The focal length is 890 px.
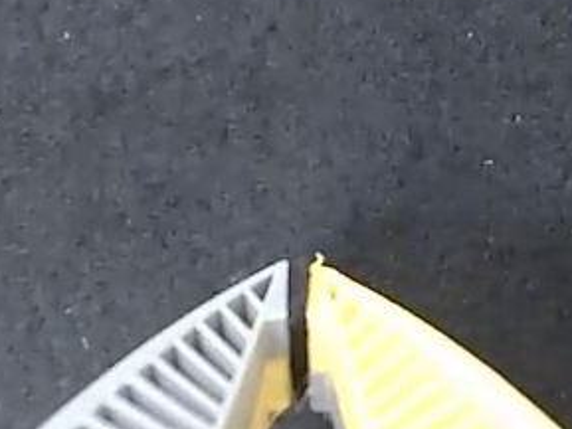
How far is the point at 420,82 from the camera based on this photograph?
109 mm

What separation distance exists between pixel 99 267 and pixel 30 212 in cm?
1.2

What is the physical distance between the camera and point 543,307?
4.30 inches

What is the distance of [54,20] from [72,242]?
2.9cm

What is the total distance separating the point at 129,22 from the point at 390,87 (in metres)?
0.034

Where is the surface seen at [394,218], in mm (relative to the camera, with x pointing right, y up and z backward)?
(14, -1, -113)

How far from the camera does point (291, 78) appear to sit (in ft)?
0.369

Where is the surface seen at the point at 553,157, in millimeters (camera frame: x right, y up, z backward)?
(33, 7, -107)

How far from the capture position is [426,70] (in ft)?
0.358

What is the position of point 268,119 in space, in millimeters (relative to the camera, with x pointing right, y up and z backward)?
(-2, 12, -114)

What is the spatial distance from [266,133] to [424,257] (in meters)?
0.026

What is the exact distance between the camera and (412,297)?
0.113 metres

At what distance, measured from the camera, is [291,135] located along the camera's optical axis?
11.4 centimetres

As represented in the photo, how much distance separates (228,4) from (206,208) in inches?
1.03

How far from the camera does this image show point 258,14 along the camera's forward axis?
0.112 meters

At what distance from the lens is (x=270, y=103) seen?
114 millimetres

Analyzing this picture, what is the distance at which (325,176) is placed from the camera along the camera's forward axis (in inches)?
4.48
